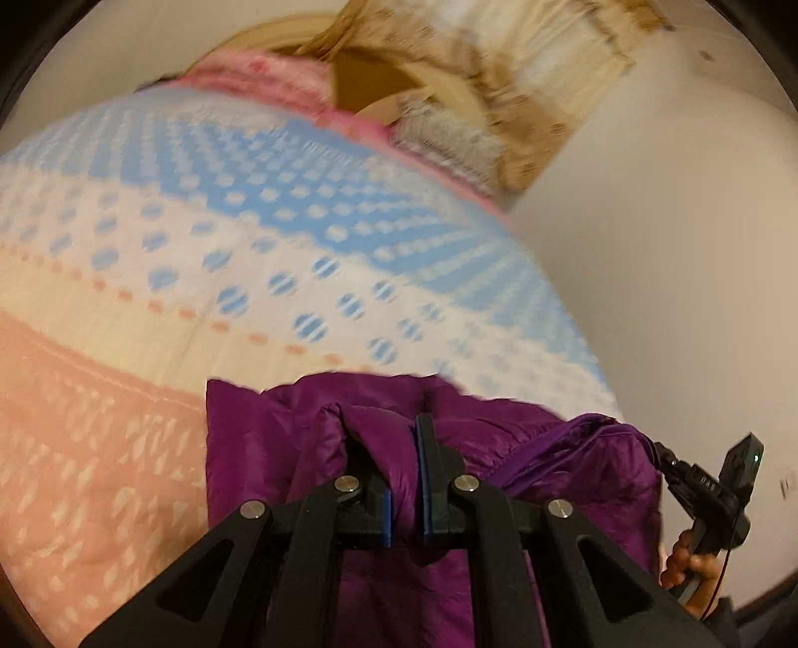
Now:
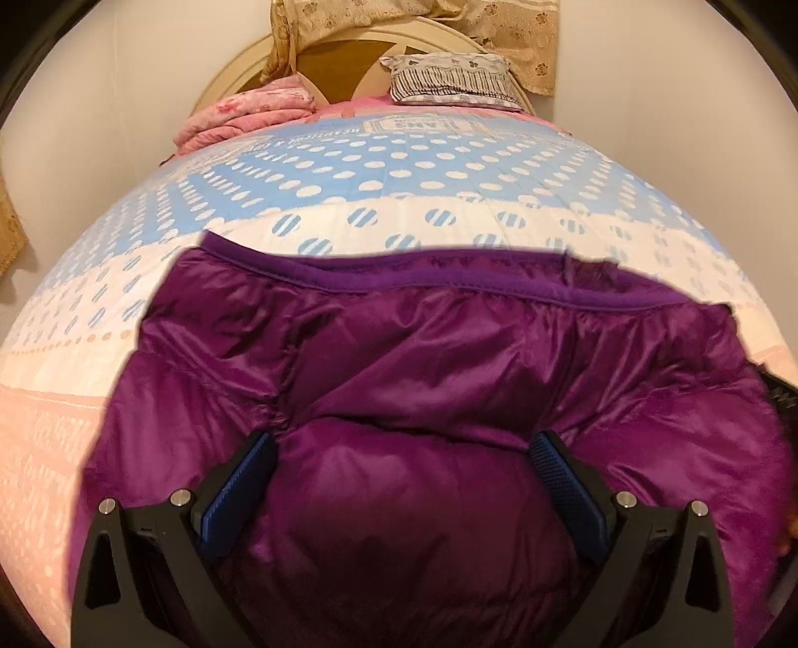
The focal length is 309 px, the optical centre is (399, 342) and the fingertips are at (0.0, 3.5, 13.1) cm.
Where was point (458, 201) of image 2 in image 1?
[444, 301]
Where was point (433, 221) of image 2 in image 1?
[429, 315]
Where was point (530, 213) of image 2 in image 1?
[486, 329]
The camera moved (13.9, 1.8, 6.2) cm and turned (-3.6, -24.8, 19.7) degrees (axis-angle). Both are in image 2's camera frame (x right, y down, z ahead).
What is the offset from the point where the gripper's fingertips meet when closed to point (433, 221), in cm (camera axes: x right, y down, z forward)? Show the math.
Same point in image 1: (429, 315)
Lens distortion: small
Without the rotation = (429, 315) rotated by (3.6, 24.8, -19.7) degrees = (561, 255)
Disparity in x = 561 - 433 = 128 px
Pixels from centre = 561 - 399 = 162 px
Depth = (focal length * move right - pixels from centre * move ahead) / disparity = (309 * 13.9 - 162 * 6.2) / 128 = (4295.1 - 1004.4) / 128 = 3290.7 / 128 = 25.7 cm
Right of the camera: about 3.0 cm
Down from the camera: about -10.8 cm
Offset = (right, down, depth) - fingertips = (3.0, -10.8, 25.7) - (0.0, 3.5, 13.1) = (3.0, -14.3, 12.6) cm
Between the fingers? no
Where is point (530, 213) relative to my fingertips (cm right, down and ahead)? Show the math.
Same point in image 1: (486, 329)
Lens distortion: too large to triangulate
Estimated depth: about 28.0 cm
Right of the camera: about 13.7 cm
Down from the camera: about -13.5 cm
Offset = (right, down, depth) - fingertips = (13.7, -13.5, 28.0) - (0.0, 3.5, 13.1) = (13.7, -17.0, 14.9) cm
Between the fingers? no
